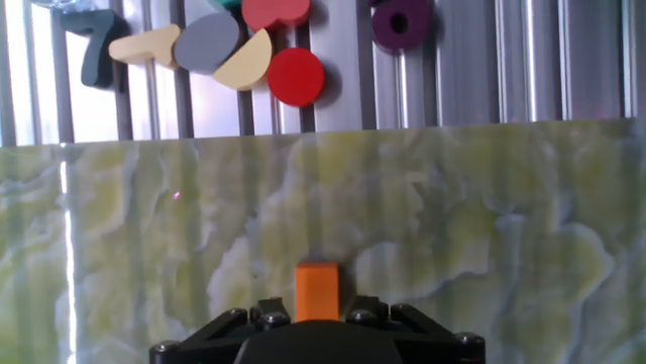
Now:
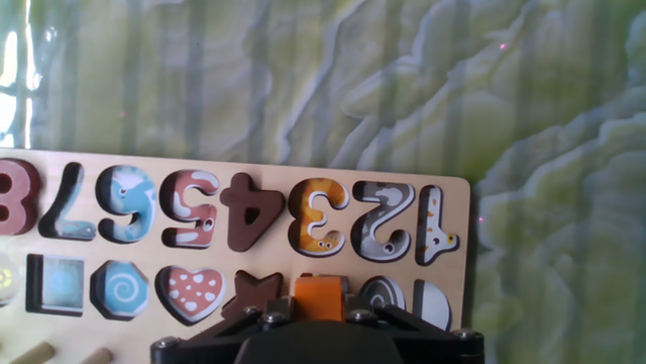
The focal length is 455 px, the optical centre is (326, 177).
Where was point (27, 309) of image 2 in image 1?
out of view
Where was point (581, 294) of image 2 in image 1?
out of view
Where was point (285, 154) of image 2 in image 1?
out of view
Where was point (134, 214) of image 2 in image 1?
out of view
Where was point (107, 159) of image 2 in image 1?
out of view
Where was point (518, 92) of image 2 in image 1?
out of view
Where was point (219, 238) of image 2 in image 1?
out of view
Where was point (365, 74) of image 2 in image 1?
[612, 345]
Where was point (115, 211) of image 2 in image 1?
out of view
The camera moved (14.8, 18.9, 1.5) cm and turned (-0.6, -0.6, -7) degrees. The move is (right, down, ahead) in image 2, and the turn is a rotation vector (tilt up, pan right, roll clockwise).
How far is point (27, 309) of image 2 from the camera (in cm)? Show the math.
In image 1: out of view, so can't triangulate
Estimated depth ~ 29.1 cm
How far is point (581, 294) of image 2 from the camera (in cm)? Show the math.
In image 1: out of view, so can't triangulate
Estimated depth ~ 27.4 cm
